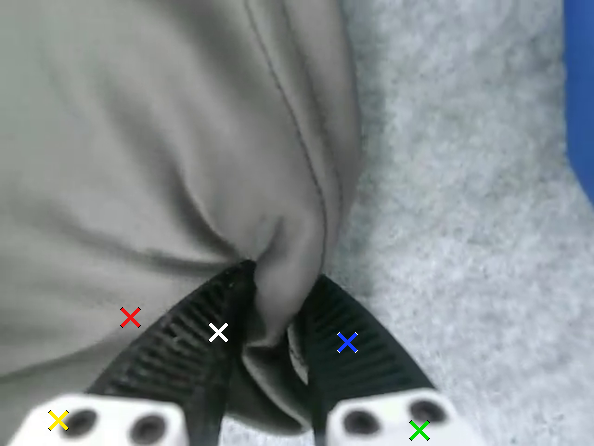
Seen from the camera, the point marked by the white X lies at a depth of 10.0 cm.
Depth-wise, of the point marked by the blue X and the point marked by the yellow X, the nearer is the point marked by the yellow X.
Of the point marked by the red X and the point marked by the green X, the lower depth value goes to the point marked by the green X.
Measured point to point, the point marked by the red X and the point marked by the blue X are 8.1 cm apart.
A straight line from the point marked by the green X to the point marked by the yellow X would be 6.2 cm long.
